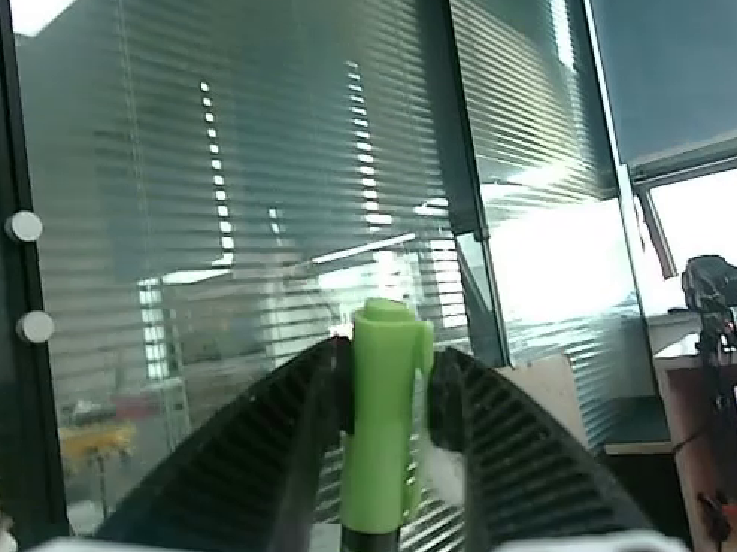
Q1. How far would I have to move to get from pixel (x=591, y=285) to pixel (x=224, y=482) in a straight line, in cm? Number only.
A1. 177

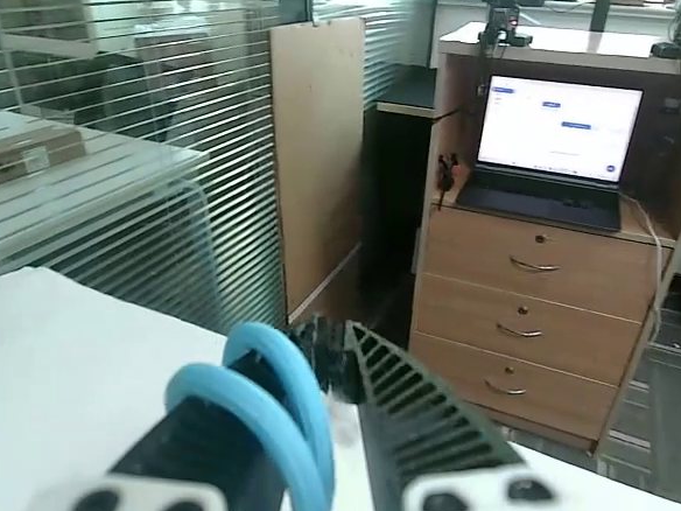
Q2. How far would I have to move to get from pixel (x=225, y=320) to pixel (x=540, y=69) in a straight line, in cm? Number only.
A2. 88

